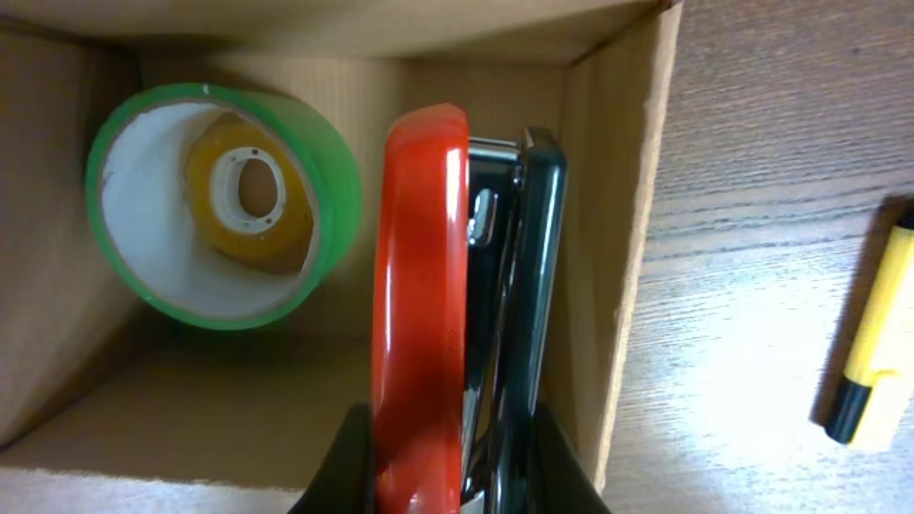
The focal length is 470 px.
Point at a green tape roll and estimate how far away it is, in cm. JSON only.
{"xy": [217, 294], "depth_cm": 18.9}
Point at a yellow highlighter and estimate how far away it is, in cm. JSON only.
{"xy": [877, 380], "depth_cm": 21.4}
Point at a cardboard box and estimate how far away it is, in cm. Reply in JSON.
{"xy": [204, 406], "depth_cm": 17.3}
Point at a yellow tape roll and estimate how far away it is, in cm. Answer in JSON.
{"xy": [264, 242], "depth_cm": 20.5}
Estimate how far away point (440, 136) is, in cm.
6.6
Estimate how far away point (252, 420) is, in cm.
16.7
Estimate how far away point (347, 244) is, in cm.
20.2
